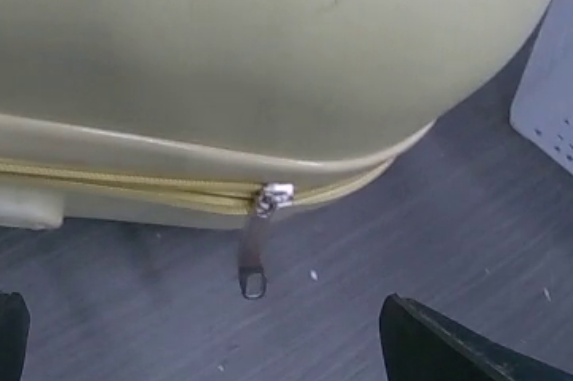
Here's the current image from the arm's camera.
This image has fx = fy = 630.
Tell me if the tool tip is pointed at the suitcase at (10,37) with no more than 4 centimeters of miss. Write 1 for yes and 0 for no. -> 0
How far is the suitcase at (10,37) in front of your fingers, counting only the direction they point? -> 53 millimeters.
